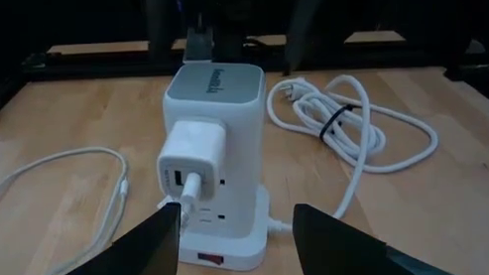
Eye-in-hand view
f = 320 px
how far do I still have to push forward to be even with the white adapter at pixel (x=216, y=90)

9.3 cm

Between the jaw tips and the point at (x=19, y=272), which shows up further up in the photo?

the jaw tips

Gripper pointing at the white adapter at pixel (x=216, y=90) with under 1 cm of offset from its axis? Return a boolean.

false

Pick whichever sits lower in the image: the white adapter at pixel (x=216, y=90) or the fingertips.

the fingertips

